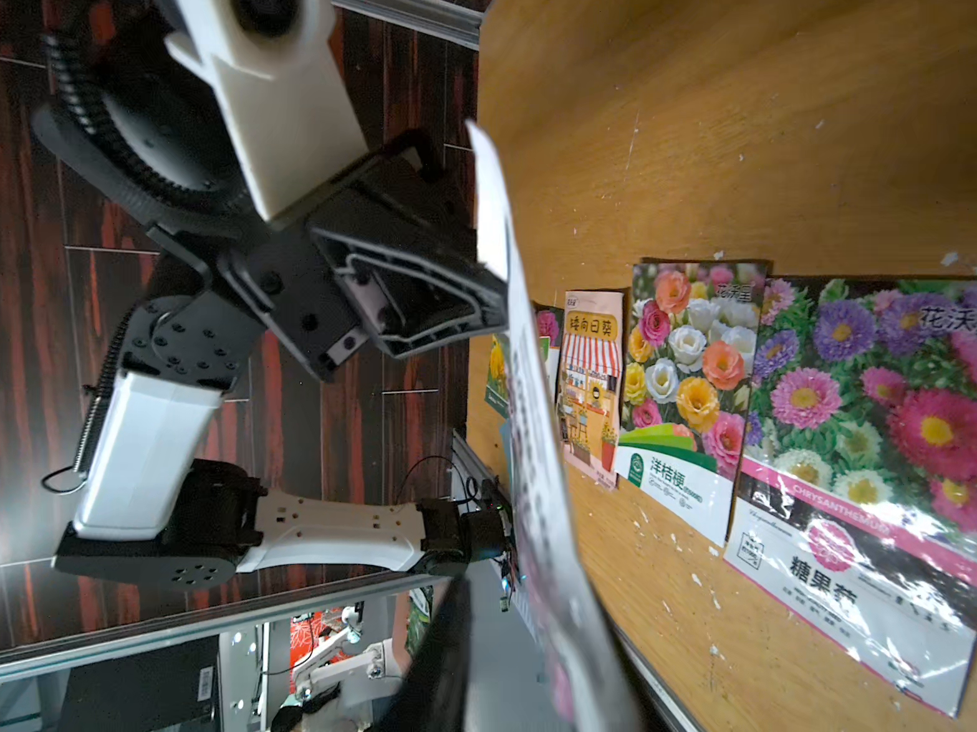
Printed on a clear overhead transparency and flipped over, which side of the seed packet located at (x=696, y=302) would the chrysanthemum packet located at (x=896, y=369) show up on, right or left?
Left
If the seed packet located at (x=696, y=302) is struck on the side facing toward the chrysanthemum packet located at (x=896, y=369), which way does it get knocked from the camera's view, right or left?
Left
